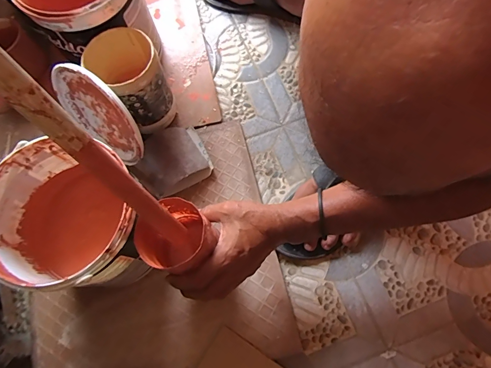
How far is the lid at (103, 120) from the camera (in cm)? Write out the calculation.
Endpoints: (53, 67), (143, 157)
Actual size ≈ 20.3 cm
Size in the image = √((143 - 53)² + (157 - 67)²) = 127 px
Focal length ≈ 330 px
Depth = focal length · actual size / size in the image = 330 · 20.3 / 127 = 52.7 cm
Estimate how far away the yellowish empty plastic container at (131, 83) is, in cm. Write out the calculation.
Endpoints: (97, 35), (174, 119)
Actual size ≈ 19.0 cm
Size in the image = √((174 - 97)² + (119 - 35)²) = 114 px
Depth = focal length · actual size / size in the image = 330 · 19.0 / 114 = 55.0 cm
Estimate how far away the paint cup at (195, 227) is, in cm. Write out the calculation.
Endpoints: (159, 200), (210, 255)
Actual size ≈ 9.4 cm
Size in the image = √((210 - 159)² + (255 - 200)²) = 75 px
Depth = focal length · actual size / size in the image = 330 · 9.4 / 75 = 41.4 cm
